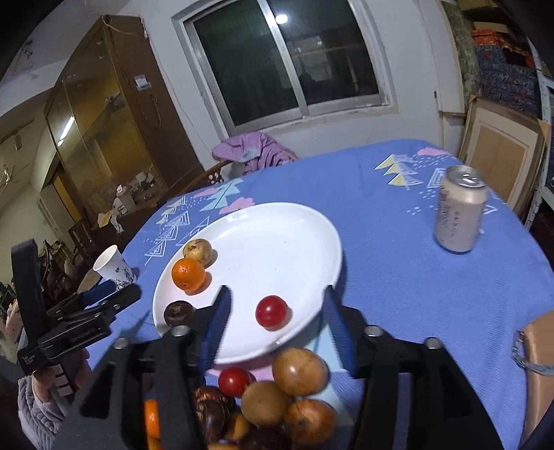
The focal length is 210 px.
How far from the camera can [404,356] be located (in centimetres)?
6.5

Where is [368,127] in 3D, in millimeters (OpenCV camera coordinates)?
(545, -657, 1088)

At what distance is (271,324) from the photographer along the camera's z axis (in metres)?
0.187

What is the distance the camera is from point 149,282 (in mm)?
348

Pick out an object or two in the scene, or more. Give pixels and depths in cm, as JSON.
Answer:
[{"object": "red fruit", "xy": [272, 311], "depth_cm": 18.8}, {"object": "dark brown fruit", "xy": [178, 312], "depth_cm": 22.0}, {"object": "drink can", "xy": [458, 209], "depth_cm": 16.1}, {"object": "paper cup", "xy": [112, 264], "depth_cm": 30.9}, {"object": "white plate", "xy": [277, 228], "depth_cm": 32.1}, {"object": "yellow spotted fruit", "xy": [198, 251], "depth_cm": 29.8}]

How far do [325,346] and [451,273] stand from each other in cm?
16.1

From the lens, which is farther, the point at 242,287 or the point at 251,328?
the point at 242,287

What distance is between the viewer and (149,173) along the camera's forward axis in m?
1.289

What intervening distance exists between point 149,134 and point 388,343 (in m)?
1.340

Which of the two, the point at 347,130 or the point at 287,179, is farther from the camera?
the point at 347,130

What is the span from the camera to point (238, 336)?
208 millimetres

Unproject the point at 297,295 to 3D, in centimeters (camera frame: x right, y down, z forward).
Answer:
(2.1, 6.4, 22.5)

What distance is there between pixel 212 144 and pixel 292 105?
0.606m

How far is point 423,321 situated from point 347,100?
1368 millimetres

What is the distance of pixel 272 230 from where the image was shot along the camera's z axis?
1.062 ft

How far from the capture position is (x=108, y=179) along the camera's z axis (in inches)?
49.44

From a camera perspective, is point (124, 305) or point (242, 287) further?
point (242, 287)

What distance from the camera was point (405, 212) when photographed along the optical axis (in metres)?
0.277
